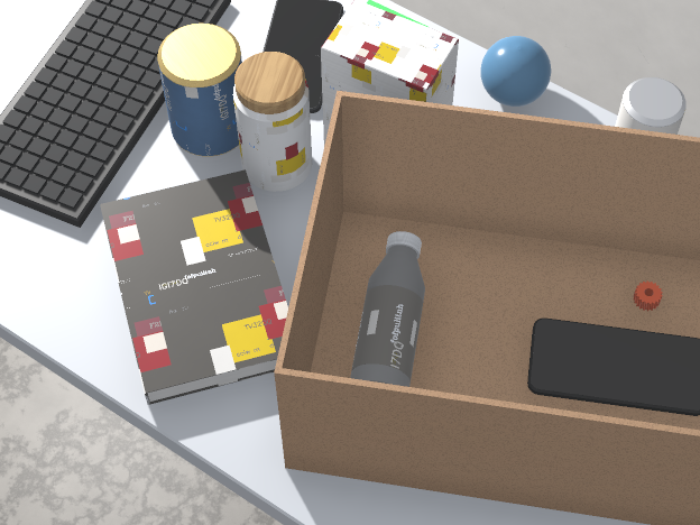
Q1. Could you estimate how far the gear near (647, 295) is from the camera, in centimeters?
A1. 117.4cm

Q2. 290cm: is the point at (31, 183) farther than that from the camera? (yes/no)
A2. no

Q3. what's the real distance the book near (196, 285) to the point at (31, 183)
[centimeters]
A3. 19.4cm

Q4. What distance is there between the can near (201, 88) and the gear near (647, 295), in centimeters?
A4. 43.2cm

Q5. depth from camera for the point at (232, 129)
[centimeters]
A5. 123.6cm

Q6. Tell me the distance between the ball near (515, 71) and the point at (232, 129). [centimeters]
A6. 26.7cm

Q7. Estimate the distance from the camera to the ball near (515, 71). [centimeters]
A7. 123.8cm

